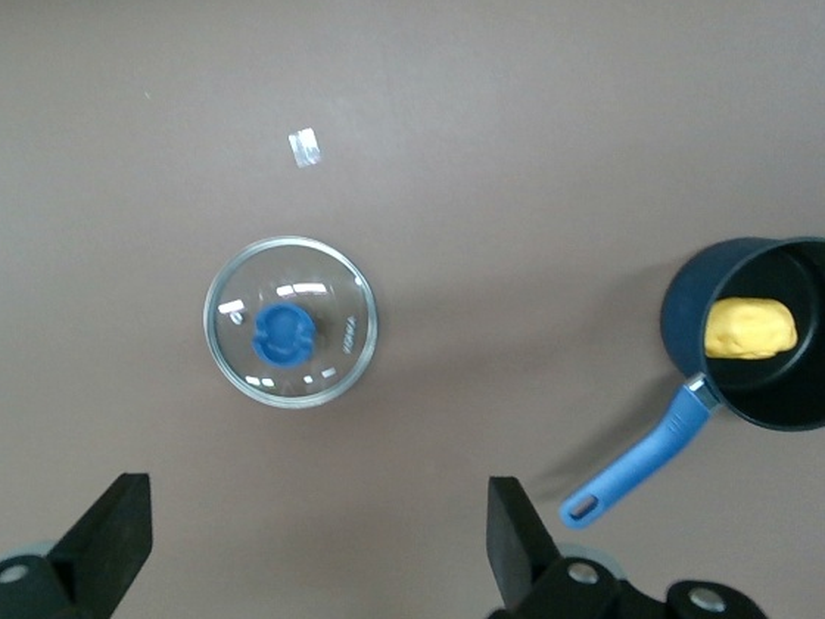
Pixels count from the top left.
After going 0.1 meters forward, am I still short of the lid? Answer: Yes
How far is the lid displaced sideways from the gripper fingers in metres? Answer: left: 0.053
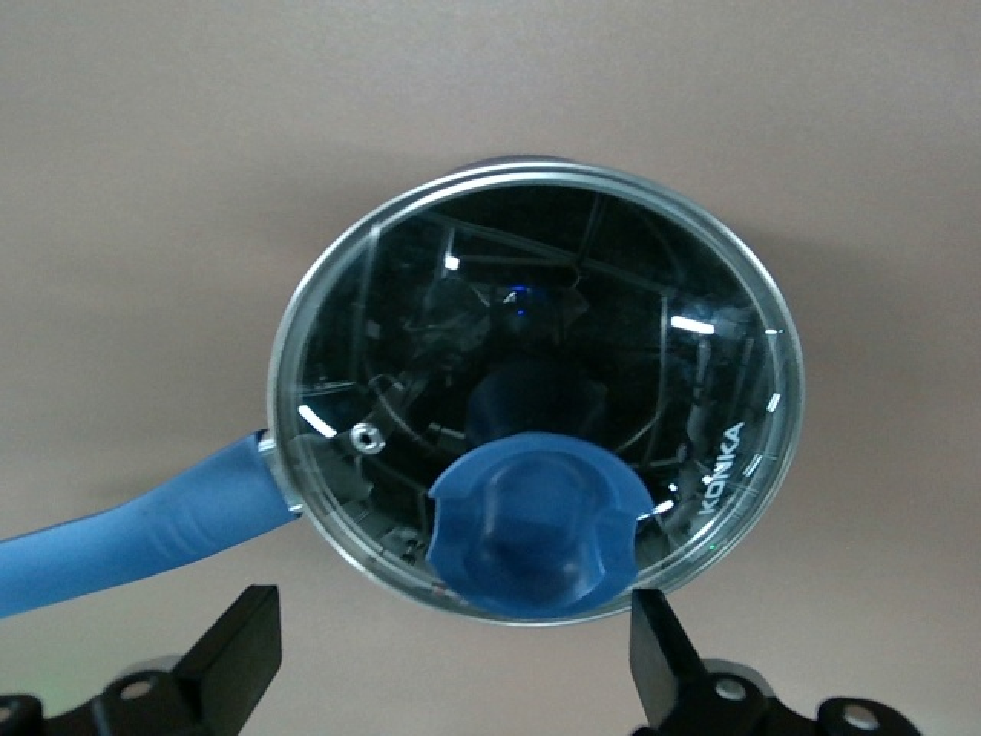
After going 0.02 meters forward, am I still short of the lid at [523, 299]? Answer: Yes
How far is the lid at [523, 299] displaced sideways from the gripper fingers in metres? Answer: right: 0.020
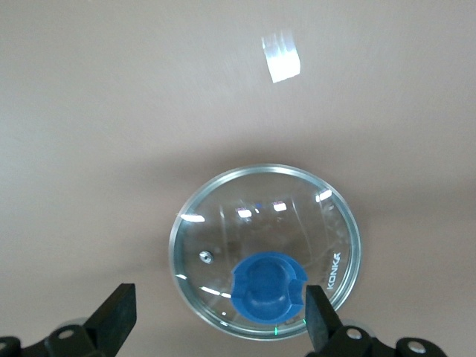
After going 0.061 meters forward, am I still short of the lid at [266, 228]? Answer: Yes
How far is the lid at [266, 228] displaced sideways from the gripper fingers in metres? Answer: right: 0.033
